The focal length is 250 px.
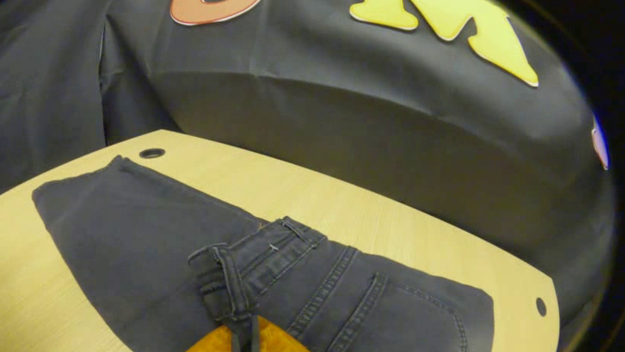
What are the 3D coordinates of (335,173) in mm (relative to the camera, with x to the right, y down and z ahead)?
(46, -7, 489)

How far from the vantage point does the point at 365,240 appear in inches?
12.67

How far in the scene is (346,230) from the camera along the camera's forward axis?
0.333 meters

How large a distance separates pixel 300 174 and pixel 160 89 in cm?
44.9

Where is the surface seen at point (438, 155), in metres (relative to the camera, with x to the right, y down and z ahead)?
(0.222, -0.050, 0.397)

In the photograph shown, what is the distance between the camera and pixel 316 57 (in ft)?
1.299

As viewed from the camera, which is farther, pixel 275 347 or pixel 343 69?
pixel 343 69

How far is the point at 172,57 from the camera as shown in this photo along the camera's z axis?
0.481 m

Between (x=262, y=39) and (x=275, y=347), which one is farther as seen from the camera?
(x=262, y=39)

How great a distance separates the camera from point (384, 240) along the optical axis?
0.331 meters

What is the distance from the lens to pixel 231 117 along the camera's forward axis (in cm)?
52.1

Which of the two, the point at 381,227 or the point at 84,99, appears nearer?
the point at 381,227

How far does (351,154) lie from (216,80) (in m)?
0.329

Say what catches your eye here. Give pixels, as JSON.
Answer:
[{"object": "waistband", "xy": [222, 284]}]

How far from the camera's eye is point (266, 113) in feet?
1.586

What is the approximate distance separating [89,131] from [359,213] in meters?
0.857

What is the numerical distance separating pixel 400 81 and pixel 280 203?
0.981 feet

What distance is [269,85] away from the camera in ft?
1.466
